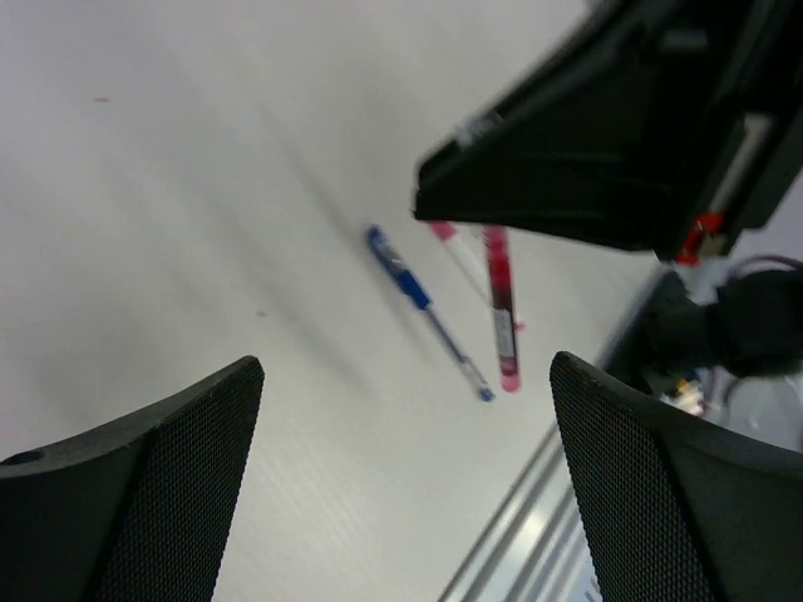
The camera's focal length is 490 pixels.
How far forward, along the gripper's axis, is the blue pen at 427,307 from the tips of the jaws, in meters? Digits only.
0.136

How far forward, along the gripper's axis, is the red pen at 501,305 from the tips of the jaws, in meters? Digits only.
0.050

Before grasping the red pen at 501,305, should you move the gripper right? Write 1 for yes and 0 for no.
1

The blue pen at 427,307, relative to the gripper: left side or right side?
right

